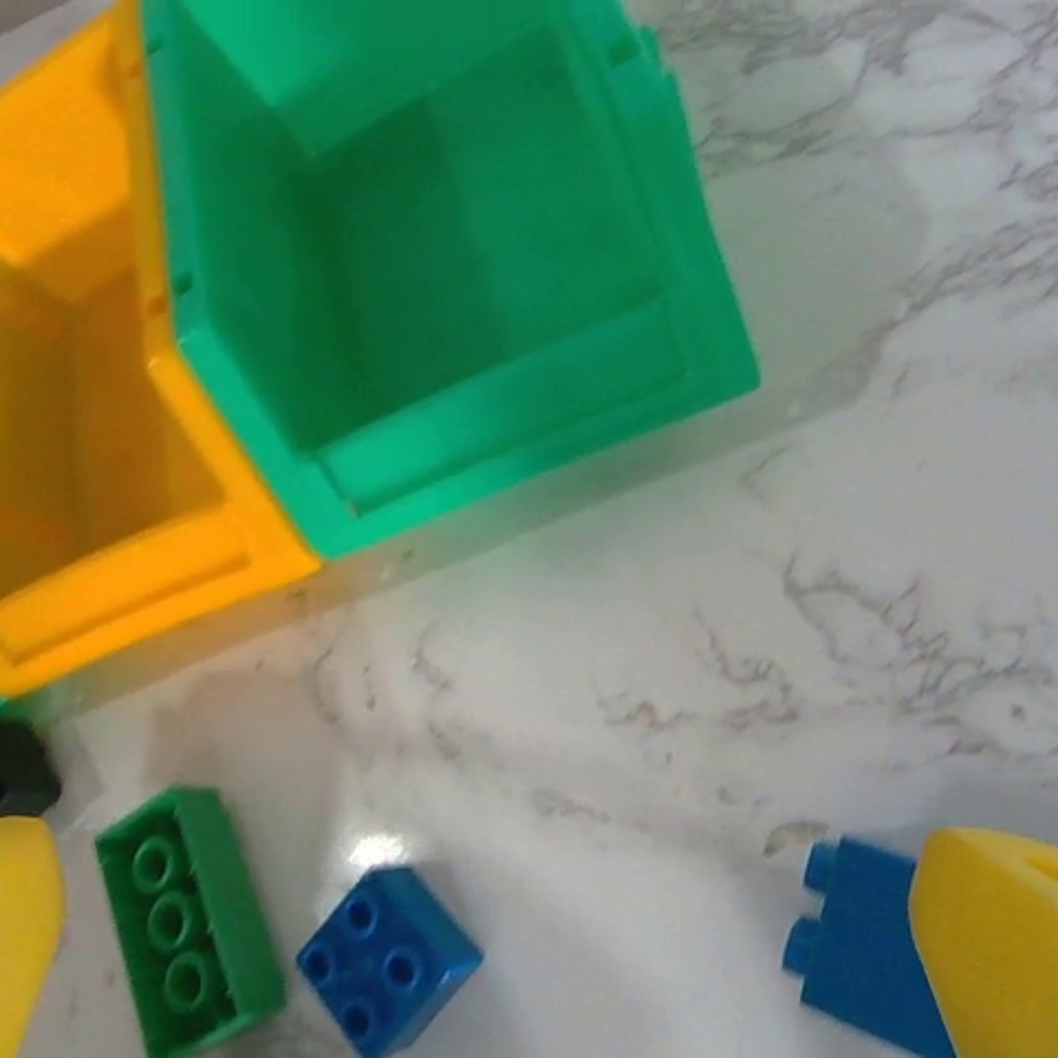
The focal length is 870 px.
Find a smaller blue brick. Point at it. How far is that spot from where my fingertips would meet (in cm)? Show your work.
Where the fingertips would meet: pixel (487, 870), depth ≈ 9.3 cm
Smaller blue brick: pixel (391, 957), depth ≈ 19.9 cm
Ahead = object depth − fingertip depth = 19.9 − 9.3 = 10.6 cm
Right of the fingertips ≈ -2.2 cm
Down from the fingertips ≈ 6.1 cm
Straight-line distance = √(ahead² + right² + down²) = √(10.6² + (-2.2)² + 6.1²) = 12.4 cm
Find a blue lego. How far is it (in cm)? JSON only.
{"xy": [858, 959], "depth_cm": 15.5}
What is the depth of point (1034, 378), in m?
0.201
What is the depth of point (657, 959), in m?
0.198
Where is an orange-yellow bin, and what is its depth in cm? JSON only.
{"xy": [29, 501], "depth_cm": 29.4}
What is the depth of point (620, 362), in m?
0.200
